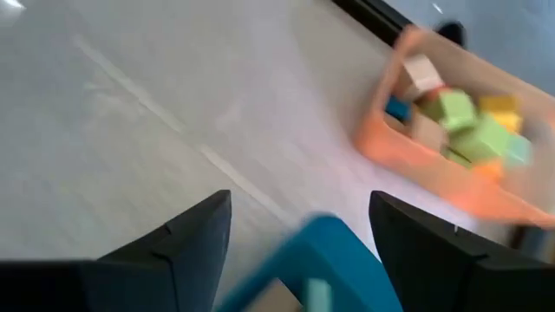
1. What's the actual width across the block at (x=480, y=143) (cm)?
3.4 cm.
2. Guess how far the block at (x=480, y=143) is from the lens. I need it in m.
0.254 m.
